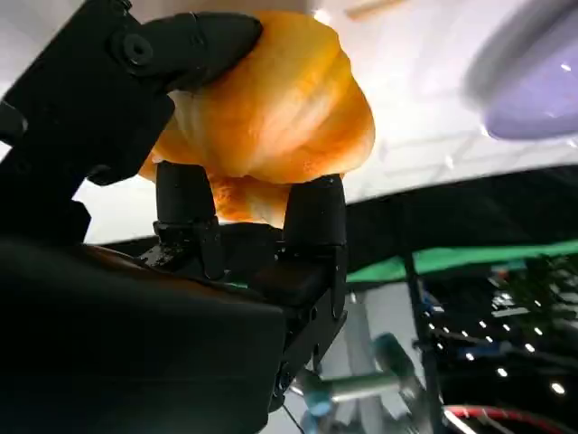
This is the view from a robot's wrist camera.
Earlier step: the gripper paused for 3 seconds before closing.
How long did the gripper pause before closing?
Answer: The gripper paused for 3 seconds before closing.
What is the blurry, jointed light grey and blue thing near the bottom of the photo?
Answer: It looks like part of another robot arm.
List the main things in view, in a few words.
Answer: Black gripper, bread, white tabletop, purple object, robot arm, green strip
delta depth the spot at (x=557, y=380) vs the spot at (x=507, y=244)? I need it in inches.
Answer: 141.1 inches
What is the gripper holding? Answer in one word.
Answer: Bread
